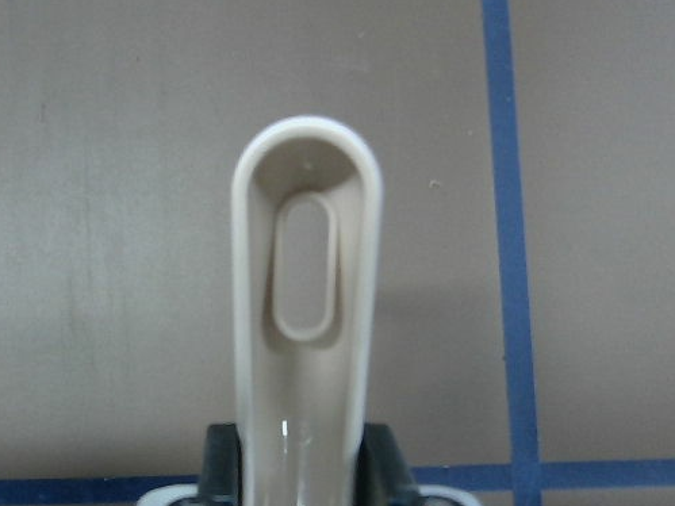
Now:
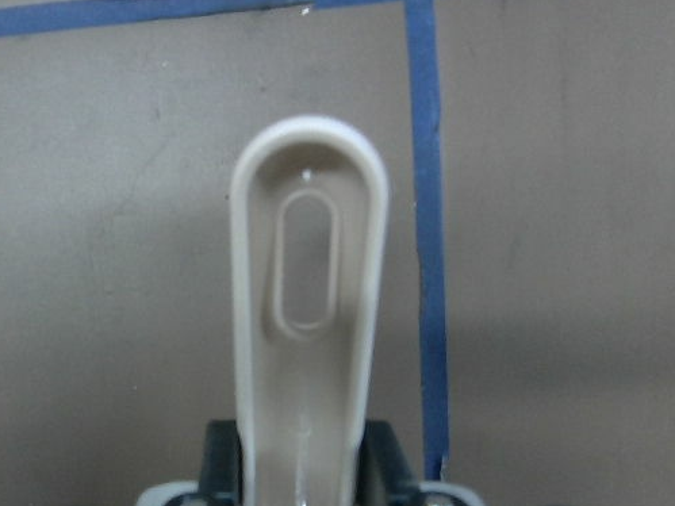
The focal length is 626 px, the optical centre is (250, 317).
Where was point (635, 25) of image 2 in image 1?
out of view
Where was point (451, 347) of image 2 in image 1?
out of view
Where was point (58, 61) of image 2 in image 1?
out of view
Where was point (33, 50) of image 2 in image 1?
out of view
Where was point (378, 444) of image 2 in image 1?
on the gripper
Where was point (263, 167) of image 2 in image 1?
moved
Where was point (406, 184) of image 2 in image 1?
out of view
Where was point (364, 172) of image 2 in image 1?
moved
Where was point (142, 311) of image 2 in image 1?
out of view
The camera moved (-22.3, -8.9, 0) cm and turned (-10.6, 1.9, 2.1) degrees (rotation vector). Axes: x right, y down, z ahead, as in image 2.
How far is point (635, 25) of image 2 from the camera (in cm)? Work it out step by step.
Match in image 1: out of view, so can't triangulate
Depth ≈ 21.9 cm
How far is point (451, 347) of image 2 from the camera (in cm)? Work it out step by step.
Match in image 1: out of view, so can't triangulate
Depth ≈ 23.7 cm
